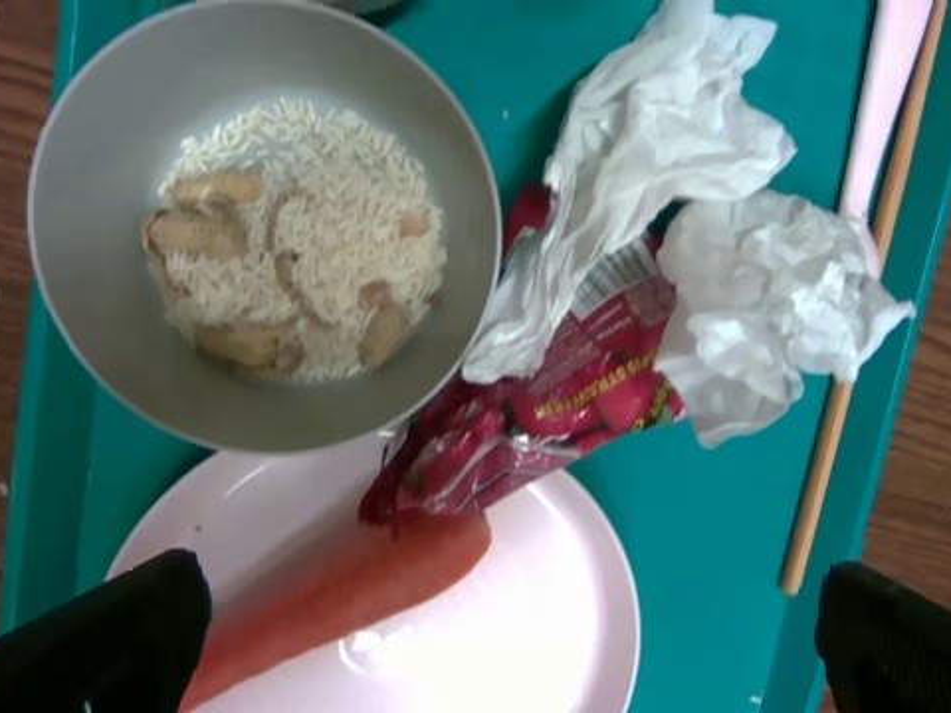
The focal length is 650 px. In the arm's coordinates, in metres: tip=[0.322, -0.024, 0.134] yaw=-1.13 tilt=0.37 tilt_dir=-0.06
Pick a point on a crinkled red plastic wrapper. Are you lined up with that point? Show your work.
Crinkled red plastic wrapper: at (494, 434)
Spot straight below the gripper: (454, 439)
Offset right in the picture ≈ 0.012 m
Offset up in the picture ≈ 0.000 m
Picture right, in the arm's axes = (cos(yaw), sin(yaw)) = (cos(-1.13), sin(-1.13)) = (0.427, -0.904)
Picture up, in the arm's axes = (-sin(yaw), cos(yaw)) = (0.904, 0.427)
Move = offset right × picture right + offset up × picture up = 0.012 × (0.427, -0.904) + 0.000 × (0.904, 0.427) = (0.005, -0.011) m
Goal = tip + move = (0.322, -0.024) + (0.005, -0.011) = (0.327, -0.035) m
Length of the move = √(0.005² + (-0.011)²) = 0.012 m
Lined up (within 0.02 m)? 0.012 < 0.02, so yes
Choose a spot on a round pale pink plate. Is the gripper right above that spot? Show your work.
Round pale pink plate: at (520, 644)
Spot straight below the gripper: (454, 439)
Offset right in the picture ≈ 0.030 m
Offset up in the picture ≈ -0.096 m
Picture right, in the arm's axes = (cos(yaw), sin(yaw)) = (cos(-1.13), sin(-1.13)) = (0.427, -0.904)
Picture up, in the arm's axes = (-sin(yaw), cos(yaw)) = (0.904, 0.427)
Move = offset right × picture right + offset up × picture up = 0.030 × (0.427, -0.904) + (-0.096) × (0.904, 0.427) = (-0.074, -0.068) m
Goal = tip + move = (0.322, -0.024) + (-0.074, -0.068) = (0.248, -0.092) m
Length of the move = √((-0.074)² + (-0.068)²) = 0.100 m
Lined up (within 0.02 m)? 0.100 ≥ 0.02, so no
